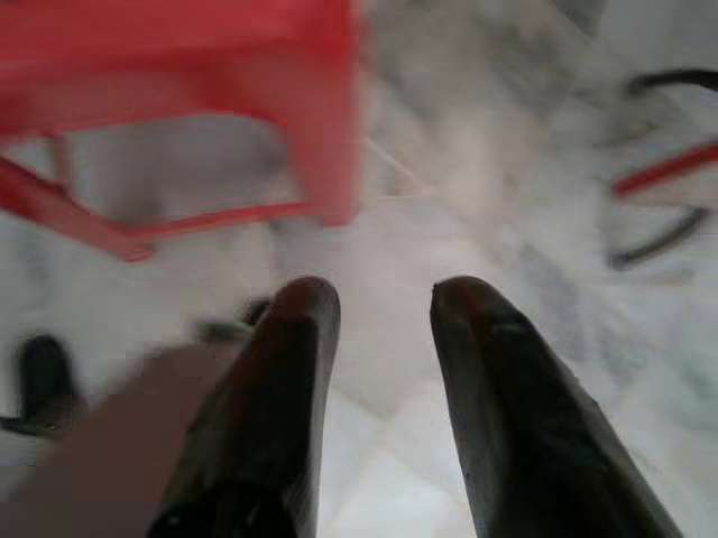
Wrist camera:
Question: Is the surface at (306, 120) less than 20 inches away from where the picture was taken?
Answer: Yes.

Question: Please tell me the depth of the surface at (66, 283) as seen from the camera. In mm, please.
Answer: 605 millimetres.

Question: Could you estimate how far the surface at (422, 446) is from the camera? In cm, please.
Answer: 65.6 centimetres.

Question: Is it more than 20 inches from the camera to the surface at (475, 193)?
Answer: Yes.

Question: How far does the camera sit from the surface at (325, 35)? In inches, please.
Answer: 8.2 inches.

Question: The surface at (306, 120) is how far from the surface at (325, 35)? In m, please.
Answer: 0.053 metres.

